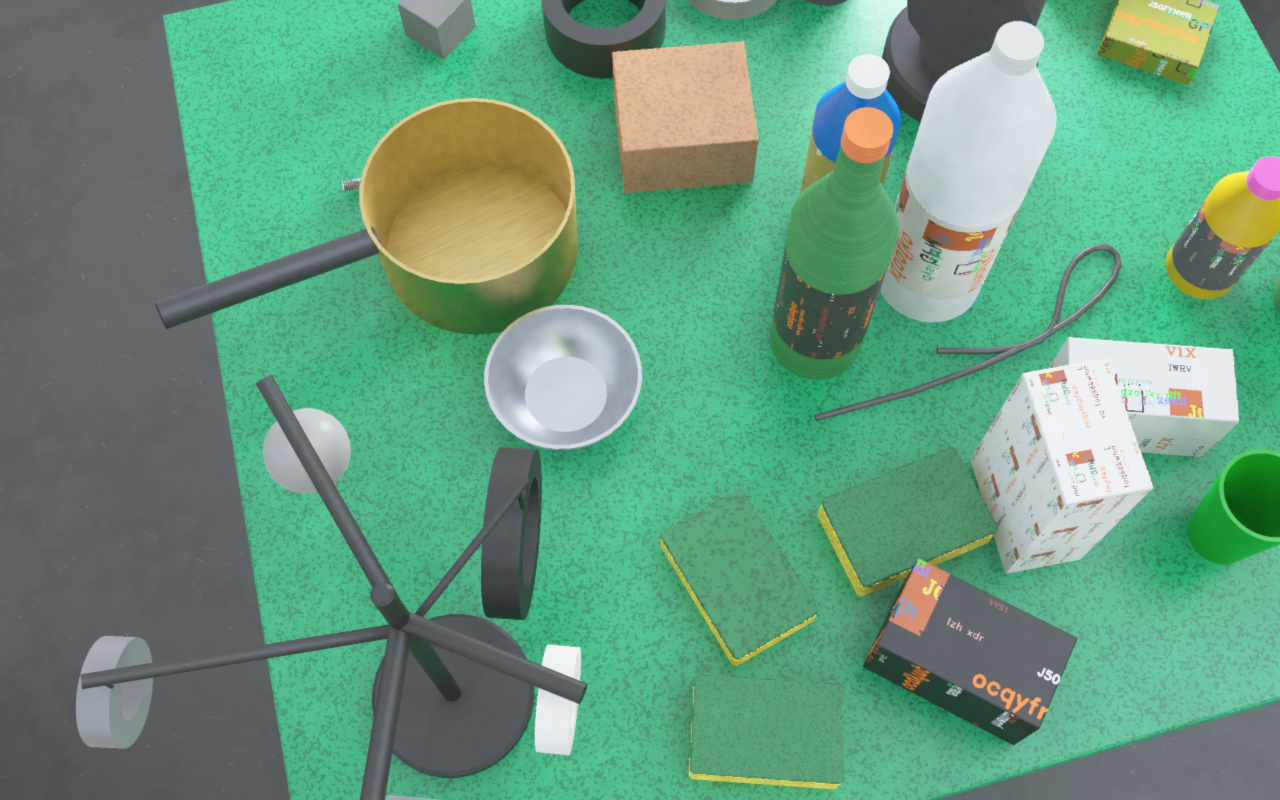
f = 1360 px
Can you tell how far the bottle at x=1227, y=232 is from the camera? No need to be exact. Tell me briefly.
Roughly 104 cm from the viewpoint.
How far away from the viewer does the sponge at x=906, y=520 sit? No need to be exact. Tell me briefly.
About 102 cm from the camera.
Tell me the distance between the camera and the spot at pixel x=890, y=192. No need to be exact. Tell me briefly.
Roughly 117 cm from the viewpoint.
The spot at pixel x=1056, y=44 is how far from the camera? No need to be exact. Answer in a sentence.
It's 123 cm away.
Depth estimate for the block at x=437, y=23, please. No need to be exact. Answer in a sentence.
The camera is 119 cm from the block at x=437, y=23.
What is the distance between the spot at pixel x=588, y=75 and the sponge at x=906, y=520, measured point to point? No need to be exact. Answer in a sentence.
My estimate is 50 cm.
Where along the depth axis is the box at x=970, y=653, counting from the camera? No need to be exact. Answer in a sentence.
Its depth is about 94 cm.
